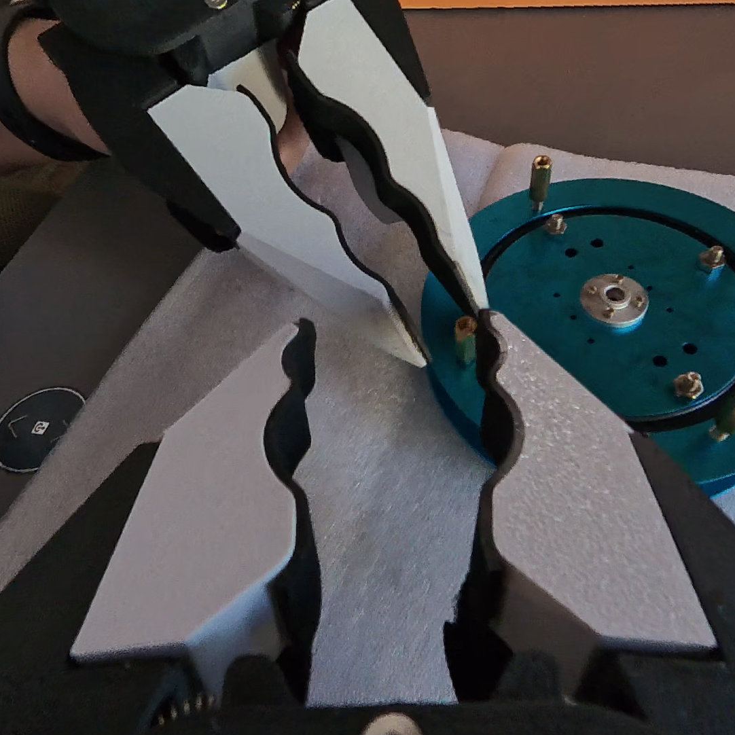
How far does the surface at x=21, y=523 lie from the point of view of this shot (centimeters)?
18.0 cm
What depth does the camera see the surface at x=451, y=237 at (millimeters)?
158 mm
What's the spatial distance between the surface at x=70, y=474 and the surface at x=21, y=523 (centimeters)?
1.9 cm
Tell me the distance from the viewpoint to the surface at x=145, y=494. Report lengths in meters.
0.084 m
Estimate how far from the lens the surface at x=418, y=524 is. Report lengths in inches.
6.4 in
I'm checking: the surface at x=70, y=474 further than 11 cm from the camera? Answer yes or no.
yes
